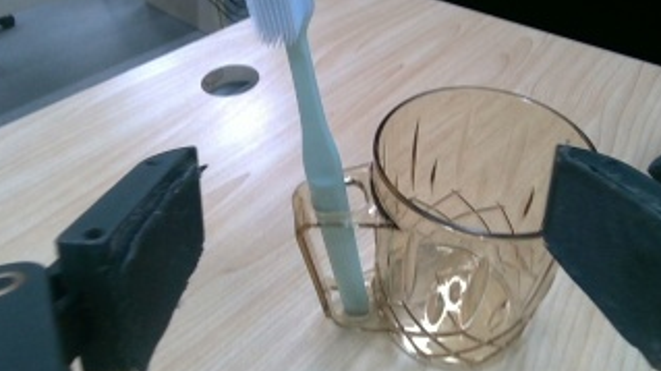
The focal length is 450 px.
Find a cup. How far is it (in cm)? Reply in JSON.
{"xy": [448, 191], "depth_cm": 22.1}
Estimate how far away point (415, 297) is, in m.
0.17
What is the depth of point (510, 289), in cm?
15.1
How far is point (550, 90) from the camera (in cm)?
36.1
